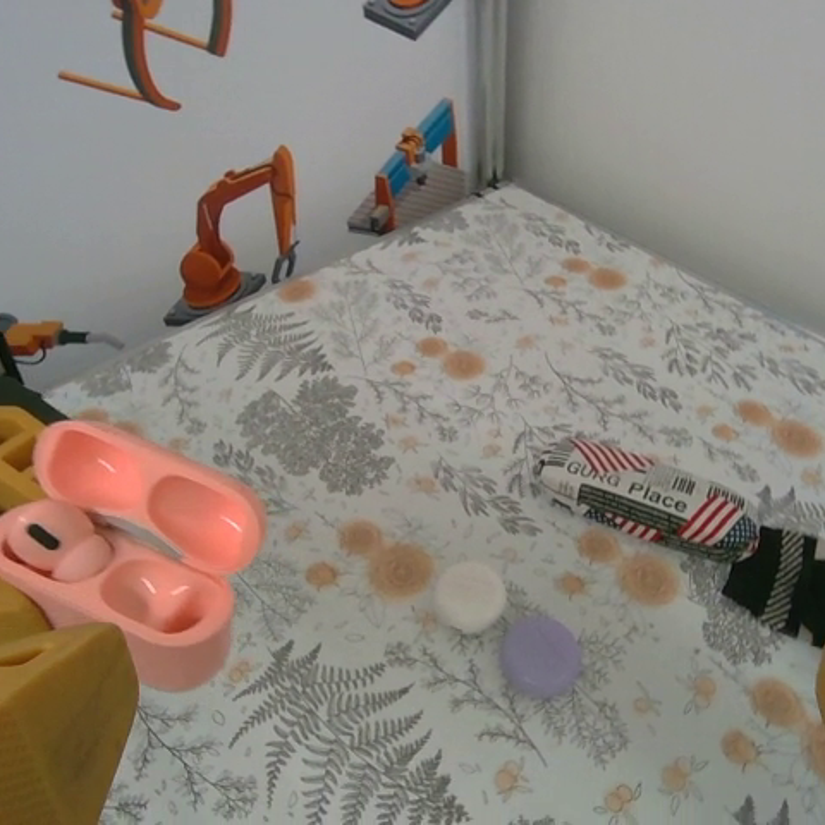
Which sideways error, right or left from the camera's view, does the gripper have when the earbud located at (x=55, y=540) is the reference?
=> Right
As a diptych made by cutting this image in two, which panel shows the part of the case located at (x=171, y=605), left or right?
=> Left
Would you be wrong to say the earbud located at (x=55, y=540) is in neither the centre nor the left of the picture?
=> Yes
